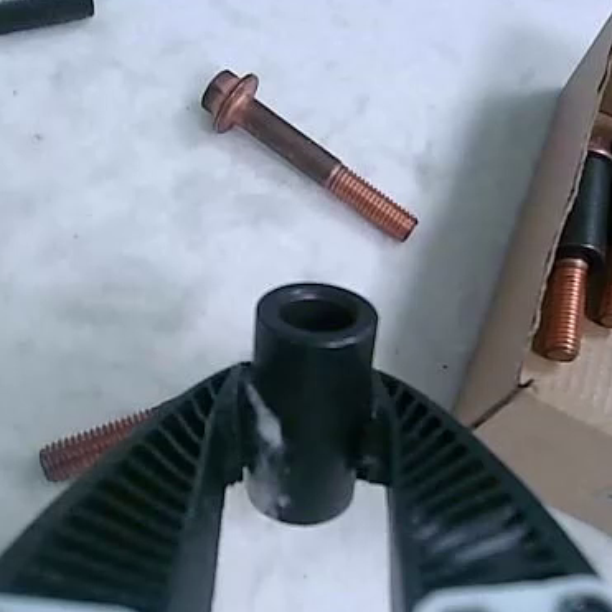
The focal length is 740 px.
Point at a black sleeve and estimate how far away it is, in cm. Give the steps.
Position in the image: (315, 400)
Endpoints: (304, 523), (313, 284)
Size in the image = sqrt((313 - 304)^2 + (523 - 284)^2) = 239 px
Physical size: about 4.2 cm
Distance = focal length * physical size / size in the image = 740 * 4.2 / 239 = 13.0 cm
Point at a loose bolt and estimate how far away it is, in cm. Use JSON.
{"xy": [292, 142], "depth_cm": 22.5}
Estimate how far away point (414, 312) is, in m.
0.216
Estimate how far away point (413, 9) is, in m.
0.275
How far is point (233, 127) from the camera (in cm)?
23.4
